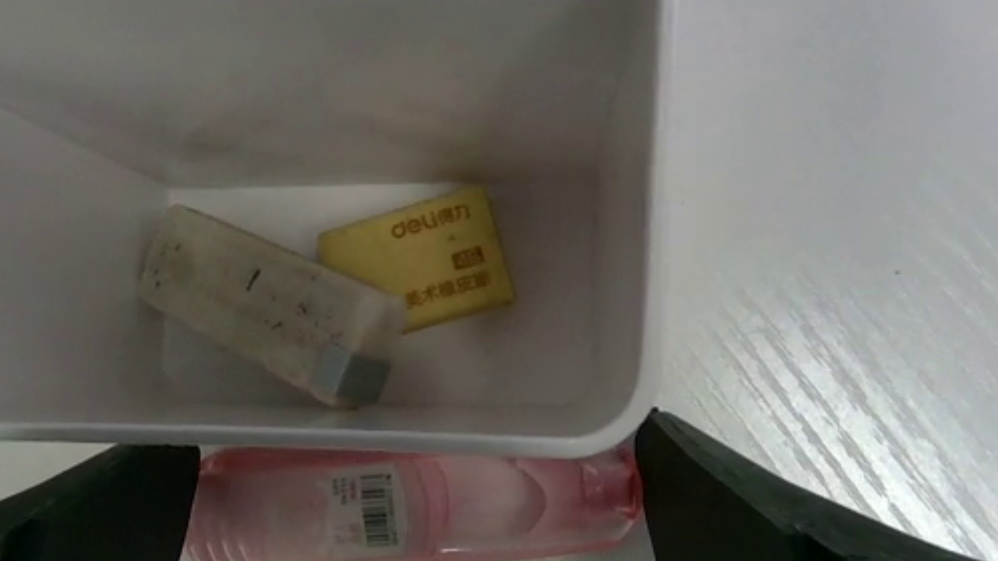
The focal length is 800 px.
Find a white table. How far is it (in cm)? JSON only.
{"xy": [840, 247], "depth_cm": 14.6}
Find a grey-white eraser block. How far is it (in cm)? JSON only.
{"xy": [269, 307], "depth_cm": 13.4}
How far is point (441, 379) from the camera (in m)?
0.151
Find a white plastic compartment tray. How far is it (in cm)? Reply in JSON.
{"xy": [642, 149], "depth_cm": 8.2}
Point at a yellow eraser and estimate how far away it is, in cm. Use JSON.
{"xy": [423, 261], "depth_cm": 14.0}
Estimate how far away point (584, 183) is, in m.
0.148
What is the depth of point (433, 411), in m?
0.134
